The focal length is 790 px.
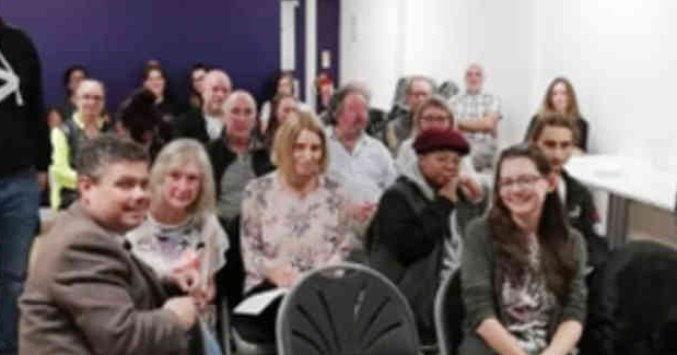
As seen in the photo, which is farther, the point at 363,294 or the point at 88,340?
the point at 363,294

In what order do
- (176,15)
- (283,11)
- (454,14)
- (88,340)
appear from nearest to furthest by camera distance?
(88,340) < (176,15) < (454,14) < (283,11)

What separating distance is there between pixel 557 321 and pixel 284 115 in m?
2.01

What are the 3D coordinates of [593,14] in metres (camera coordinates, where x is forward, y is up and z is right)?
(5.62, 1.17, 1.83)

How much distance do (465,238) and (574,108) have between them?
356 cm

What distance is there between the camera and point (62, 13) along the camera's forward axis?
533 cm

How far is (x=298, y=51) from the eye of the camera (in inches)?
445

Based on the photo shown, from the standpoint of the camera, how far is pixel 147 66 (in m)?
5.42

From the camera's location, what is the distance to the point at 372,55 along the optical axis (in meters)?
10.1

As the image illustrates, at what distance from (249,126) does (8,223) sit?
1.17 meters

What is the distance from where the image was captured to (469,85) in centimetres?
653

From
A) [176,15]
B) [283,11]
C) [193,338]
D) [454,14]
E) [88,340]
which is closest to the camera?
[88,340]

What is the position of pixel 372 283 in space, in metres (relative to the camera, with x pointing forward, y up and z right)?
(2.34, -0.31, 0.10)

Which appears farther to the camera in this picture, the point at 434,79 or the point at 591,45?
the point at 434,79

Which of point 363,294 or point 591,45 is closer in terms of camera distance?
point 363,294

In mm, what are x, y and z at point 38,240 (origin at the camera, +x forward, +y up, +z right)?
(4900, -392, -1852)

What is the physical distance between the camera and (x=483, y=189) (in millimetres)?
2972

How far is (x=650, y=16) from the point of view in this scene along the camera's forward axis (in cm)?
497

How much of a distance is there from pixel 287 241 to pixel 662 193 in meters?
1.92

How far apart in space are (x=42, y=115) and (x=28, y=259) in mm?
546

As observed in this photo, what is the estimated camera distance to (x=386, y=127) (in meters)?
5.61

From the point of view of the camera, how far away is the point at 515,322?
7.12ft

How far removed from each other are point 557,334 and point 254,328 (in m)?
1.00
